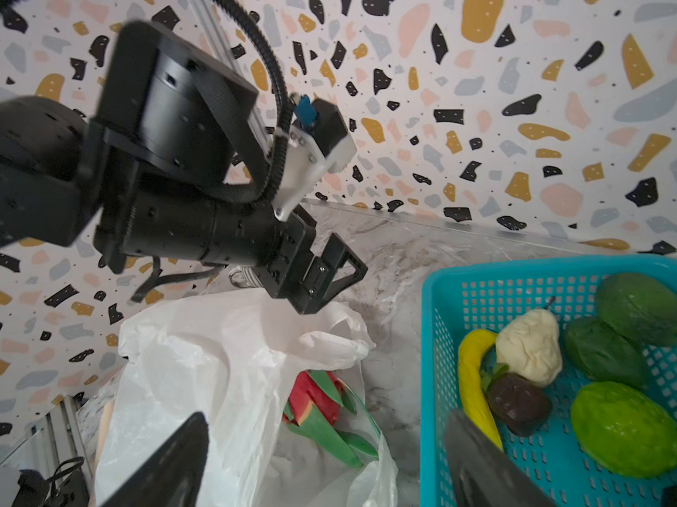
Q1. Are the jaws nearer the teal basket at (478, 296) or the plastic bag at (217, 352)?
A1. The plastic bag

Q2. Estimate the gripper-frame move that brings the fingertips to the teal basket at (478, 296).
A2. Right 211 mm / down 133 mm / forward 267 mm

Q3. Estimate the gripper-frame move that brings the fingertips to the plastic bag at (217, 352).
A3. Left 118 mm / down 148 mm / forward 188 mm

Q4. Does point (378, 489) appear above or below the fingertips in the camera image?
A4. Below

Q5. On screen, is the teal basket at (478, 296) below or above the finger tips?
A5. Above

